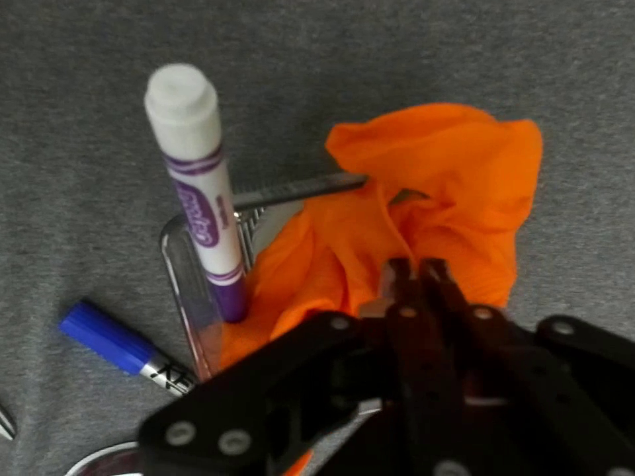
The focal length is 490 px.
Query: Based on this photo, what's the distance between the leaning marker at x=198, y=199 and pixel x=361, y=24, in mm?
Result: Roughly 144 millimetres in a straight line.
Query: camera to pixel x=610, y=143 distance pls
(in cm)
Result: That's 27.2 centimetres.
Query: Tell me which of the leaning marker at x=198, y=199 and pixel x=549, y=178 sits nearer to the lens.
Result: Going with the leaning marker at x=198, y=199.
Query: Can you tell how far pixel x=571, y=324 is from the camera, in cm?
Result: 11.8 centimetres from the camera.
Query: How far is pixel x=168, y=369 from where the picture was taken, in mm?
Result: Somewhere near 262 millimetres.
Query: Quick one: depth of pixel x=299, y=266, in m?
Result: Approximately 0.193 metres.
